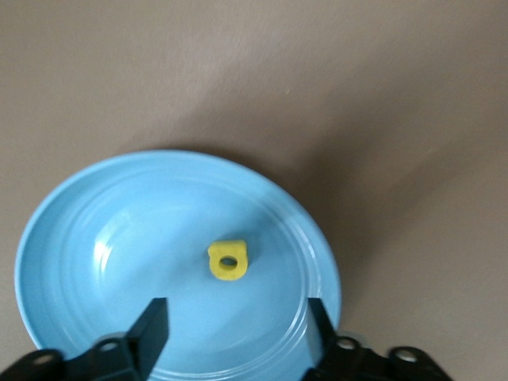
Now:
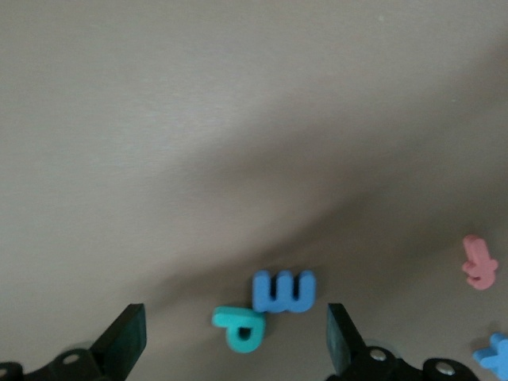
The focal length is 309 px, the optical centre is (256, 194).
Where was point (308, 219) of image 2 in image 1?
out of view
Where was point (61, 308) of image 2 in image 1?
[434, 55]
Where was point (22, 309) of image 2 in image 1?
[391, 67]
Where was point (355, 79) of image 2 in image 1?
out of view
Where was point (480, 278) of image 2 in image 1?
out of view
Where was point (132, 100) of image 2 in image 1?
out of view
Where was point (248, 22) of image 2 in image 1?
out of view
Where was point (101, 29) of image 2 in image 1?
out of view
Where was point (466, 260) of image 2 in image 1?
out of view
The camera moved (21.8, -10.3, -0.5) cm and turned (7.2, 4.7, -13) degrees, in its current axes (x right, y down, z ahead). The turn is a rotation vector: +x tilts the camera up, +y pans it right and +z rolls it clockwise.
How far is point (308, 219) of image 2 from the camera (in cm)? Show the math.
Match in image 1: out of view, so can't triangulate
Depth ≈ 18.5 cm
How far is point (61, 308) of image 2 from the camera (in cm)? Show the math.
Match in image 1: (434, 55)
Lens distortion: small
Without the rotation = (434, 55) rotated by (-7.2, -4.7, 13) degrees = (416, 141)
Disparity in x = 416 − 61 = 355 px
Pixels from centre = 416 − 256 = 160 px
Depth = (focal length × move right − pixels from centre × move ahead) / disparity = (309 × 21.8 − 160 × (-0.5)) / 355 = (6736.2 − (-80)) / 355 = 6816.2 / 355 = 19.2 cm
